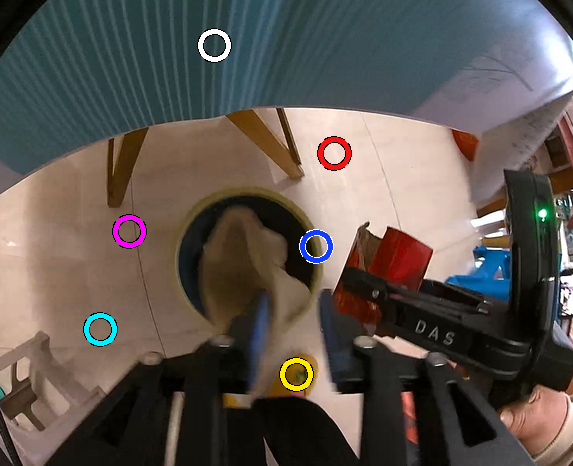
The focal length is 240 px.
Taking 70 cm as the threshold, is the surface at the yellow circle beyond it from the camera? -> Nope.
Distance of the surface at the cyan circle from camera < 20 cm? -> Nope.
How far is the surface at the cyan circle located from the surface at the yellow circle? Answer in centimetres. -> Measured in 3D, the distance from the surface at the cyan circle to the surface at the yellow circle is 53.8 cm.
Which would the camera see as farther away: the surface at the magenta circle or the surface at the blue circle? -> Ranking the surface at the magenta circle and the surface at the blue circle by depth, the farther comes out as the surface at the magenta circle.
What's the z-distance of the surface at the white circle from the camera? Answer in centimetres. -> The surface at the white circle lies at roughly 5.5 cm from the camera.
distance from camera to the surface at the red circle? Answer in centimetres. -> Judging by eye, the surface at the red circle is 69.0 cm from the camera.
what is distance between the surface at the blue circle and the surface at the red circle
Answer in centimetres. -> The actual distance between the surface at the blue circle and the surface at the red circle is close to 43.0 cm.
